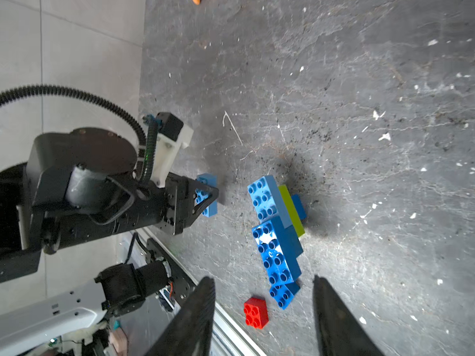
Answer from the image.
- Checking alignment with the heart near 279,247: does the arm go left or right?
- right
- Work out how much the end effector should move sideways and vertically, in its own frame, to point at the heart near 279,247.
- right by 13 mm, down by 92 mm
